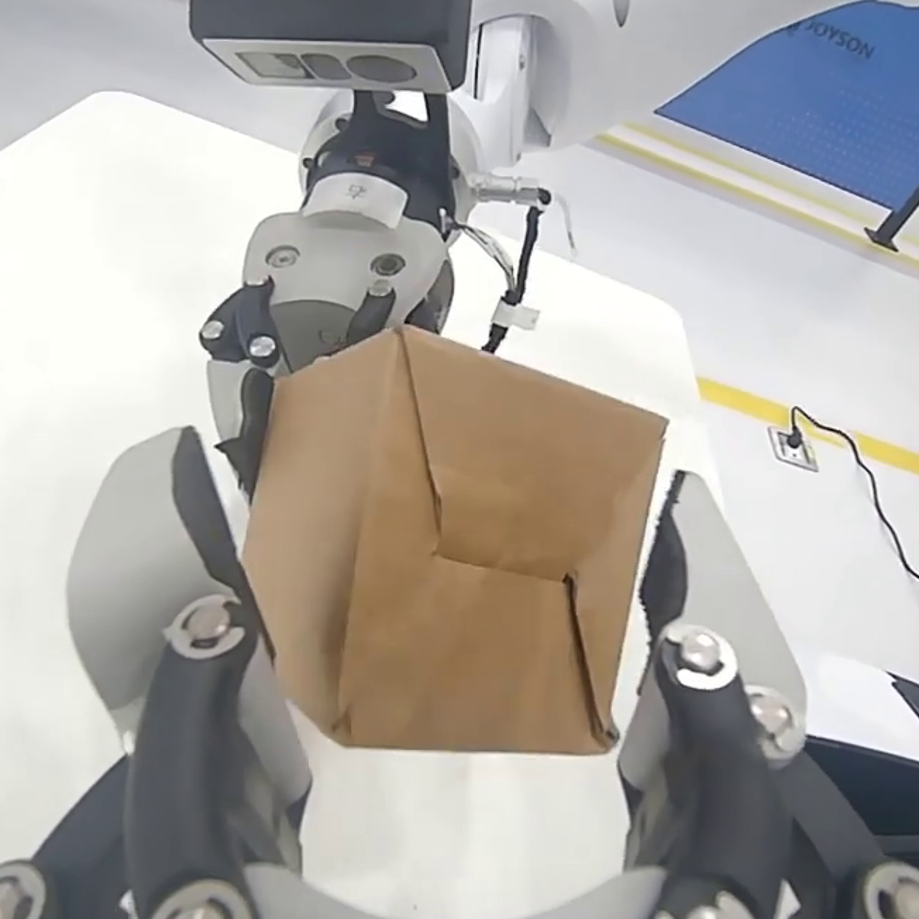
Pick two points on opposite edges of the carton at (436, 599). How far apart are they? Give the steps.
True size ~ 8.0 cm
Opposite edges: (410, 750), (480, 352)
Size in the image = sqrt((480 - 410)**2 + (750 - 352)**2) = 404 px
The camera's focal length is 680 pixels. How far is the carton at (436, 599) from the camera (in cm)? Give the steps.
Distance from the camera = focal length * true size / size in the image = 680 * 8.0 / 404 = 13.5 cm
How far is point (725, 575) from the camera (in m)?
0.11
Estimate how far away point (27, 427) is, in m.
0.35
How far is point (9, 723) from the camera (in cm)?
25.5
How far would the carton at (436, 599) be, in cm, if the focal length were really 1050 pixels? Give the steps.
Distance from the camera = focal length * true size / size in the image = 1050 * 8.0 / 404 = 20.8 cm
